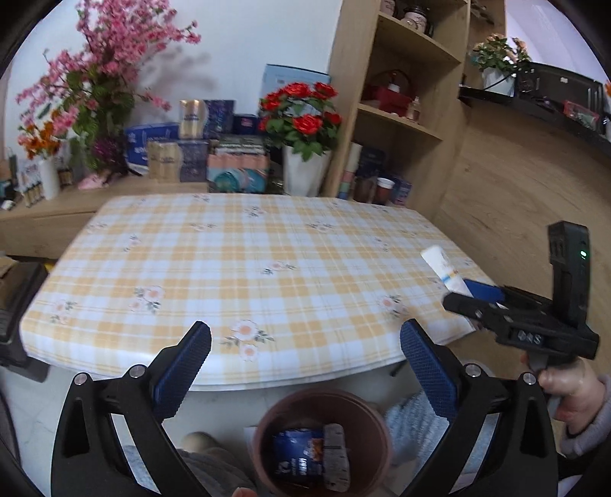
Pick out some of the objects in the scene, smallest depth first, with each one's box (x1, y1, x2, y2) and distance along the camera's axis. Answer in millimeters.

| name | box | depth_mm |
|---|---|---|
| brown trash bin | [253, 388, 391, 497] | 366 |
| red flower bouquet | [260, 83, 342, 162] | 615 |
| blue package | [125, 122, 179, 174] | 729 |
| blue package | [203, 100, 235, 139] | 748 |
| blue box | [260, 65, 331, 98] | 751 |
| glass bottle | [406, 96, 421, 123] | 757 |
| white vase | [283, 146, 331, 197] | 783 |
| red handbag | [362, 69, 415, 117] | 801 |
| blue package | [232, 114, 259, 135] | 826 |
| blue package | [355, 146, 386, 179] | 1054 |

